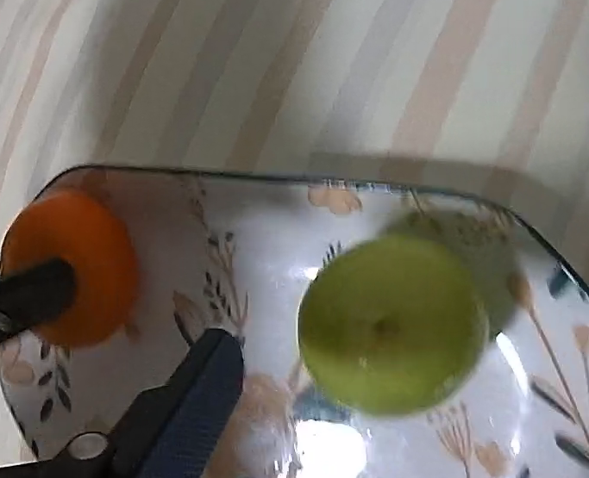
Operator: Locate the green apple with one point.
Robot: (391, 323)
